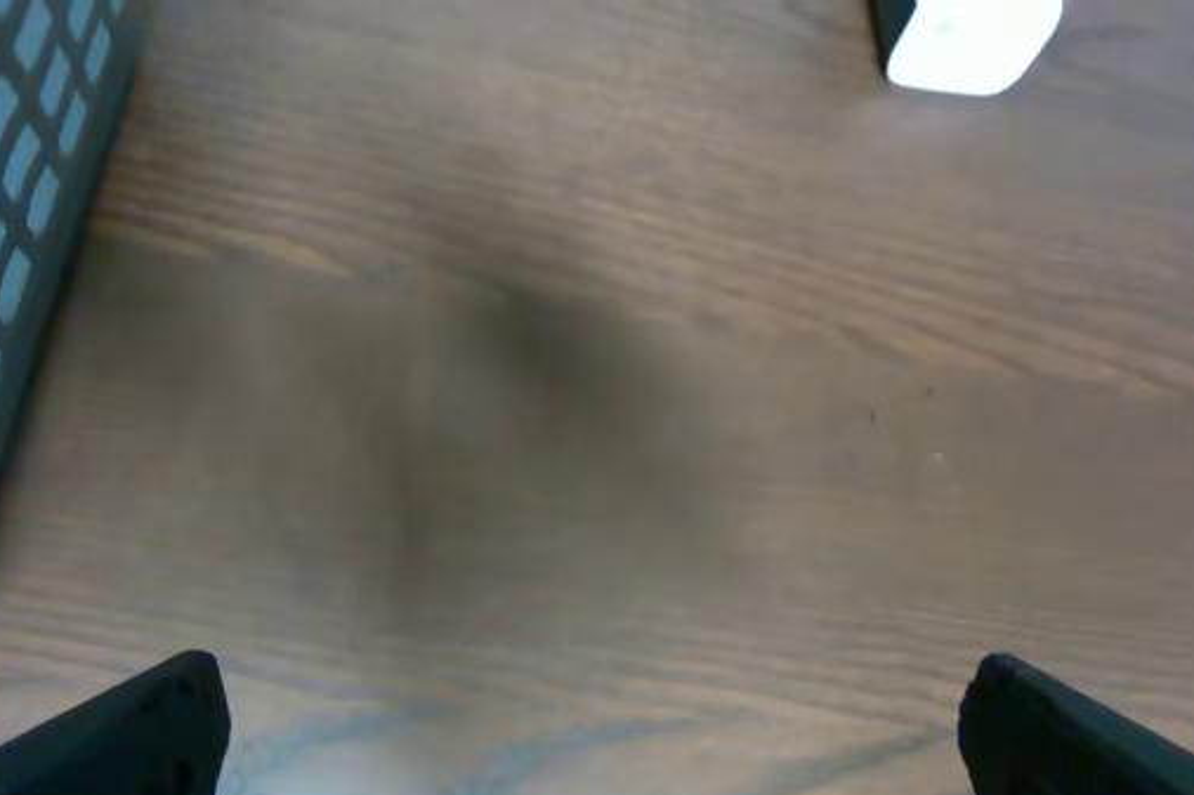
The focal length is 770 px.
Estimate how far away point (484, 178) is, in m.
0.384
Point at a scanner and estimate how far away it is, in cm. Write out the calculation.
Position in the image: (971, 36)
Edges: (876, 48), (1044, 48)
Apparent size = 1044 - 876 = 168 px
Physical size ≈ 9.3 cm
Depth = focal length · physical size / apparent size = 770 · 9.3 / 168 = 42.6 cm
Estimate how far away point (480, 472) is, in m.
0.334
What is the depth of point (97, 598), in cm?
28.9
